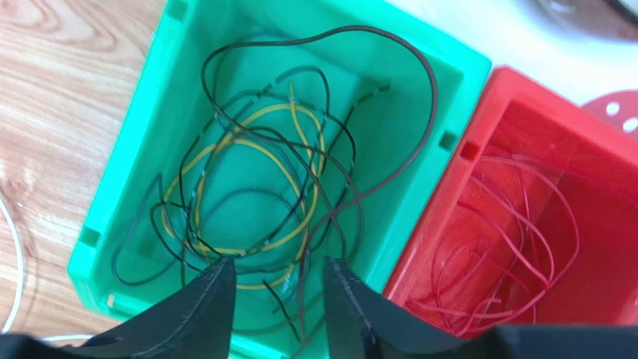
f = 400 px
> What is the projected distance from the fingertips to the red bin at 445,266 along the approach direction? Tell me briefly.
To be level with the red bin at 445,266, the gripper must still advance 5.3 cm.
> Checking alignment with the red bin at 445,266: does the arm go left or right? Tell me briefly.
To grasp the red bin at 445,266, the jaws have to slide right.
